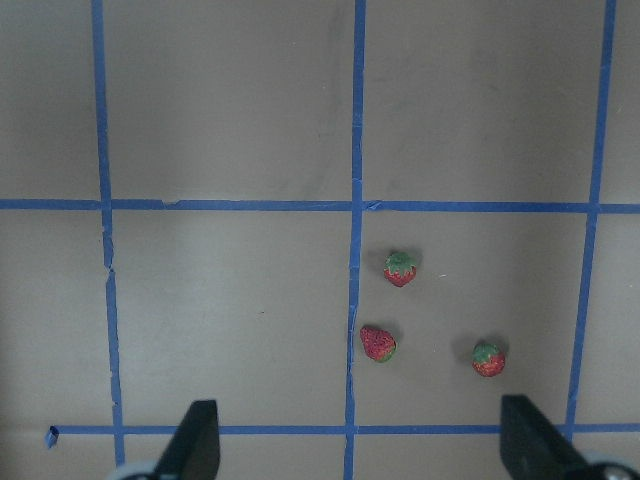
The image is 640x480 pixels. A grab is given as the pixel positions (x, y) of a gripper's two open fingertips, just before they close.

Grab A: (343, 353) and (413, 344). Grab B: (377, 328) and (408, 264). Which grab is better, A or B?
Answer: A

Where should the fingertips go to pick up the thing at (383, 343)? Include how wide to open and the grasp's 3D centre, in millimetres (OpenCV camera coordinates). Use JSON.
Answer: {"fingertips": [[353, 351], [401, 331]], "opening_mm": 52, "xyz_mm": [57, 100, 466]}

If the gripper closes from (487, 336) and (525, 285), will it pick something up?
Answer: No

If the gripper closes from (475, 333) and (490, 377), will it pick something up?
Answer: Yes

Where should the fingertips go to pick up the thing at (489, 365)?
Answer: [[464, 373], [502, 338]]

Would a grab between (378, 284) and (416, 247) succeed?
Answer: Yes

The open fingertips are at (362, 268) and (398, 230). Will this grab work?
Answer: No

